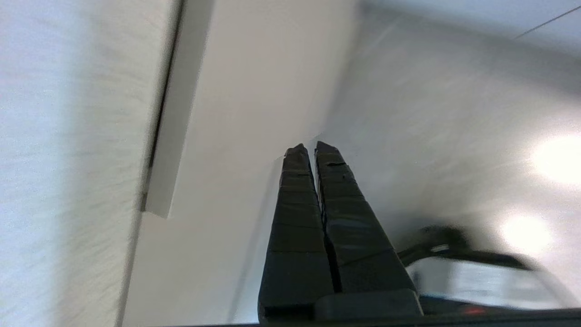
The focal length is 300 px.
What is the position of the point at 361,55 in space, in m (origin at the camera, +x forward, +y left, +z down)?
(0.830, -0.199, -0.318)

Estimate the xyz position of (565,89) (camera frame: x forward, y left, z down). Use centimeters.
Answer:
(72.9, -68.6, -19.5)

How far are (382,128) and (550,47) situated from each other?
43.7 cm

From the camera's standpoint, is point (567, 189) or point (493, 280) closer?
point (493, 280)

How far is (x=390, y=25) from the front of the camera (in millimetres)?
792

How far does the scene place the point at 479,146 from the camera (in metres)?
0.81

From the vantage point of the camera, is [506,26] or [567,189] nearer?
[506,26]

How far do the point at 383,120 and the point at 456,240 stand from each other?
380 mm

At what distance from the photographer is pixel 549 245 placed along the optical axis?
823 mm

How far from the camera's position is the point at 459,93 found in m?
0.79

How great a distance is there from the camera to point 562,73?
72.4cm

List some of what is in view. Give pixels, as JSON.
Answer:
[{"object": "beige panel", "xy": [254, 91]}]

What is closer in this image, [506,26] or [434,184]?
[506,26]

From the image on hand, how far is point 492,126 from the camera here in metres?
0.79

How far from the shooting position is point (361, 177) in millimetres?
920

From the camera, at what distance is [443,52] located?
0.78 m

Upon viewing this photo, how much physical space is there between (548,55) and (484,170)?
1.031 feet

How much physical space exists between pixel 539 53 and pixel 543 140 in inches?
8.62
